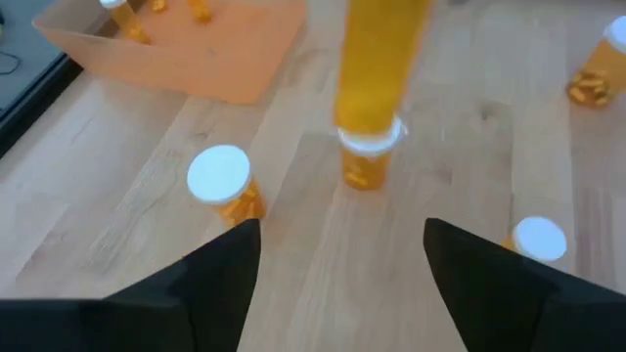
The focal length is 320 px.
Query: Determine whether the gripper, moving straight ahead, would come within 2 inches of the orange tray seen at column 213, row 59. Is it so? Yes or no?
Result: no
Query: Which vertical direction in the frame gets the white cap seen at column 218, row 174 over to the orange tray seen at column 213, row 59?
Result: up
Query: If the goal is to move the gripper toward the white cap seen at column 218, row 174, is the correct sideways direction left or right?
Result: left
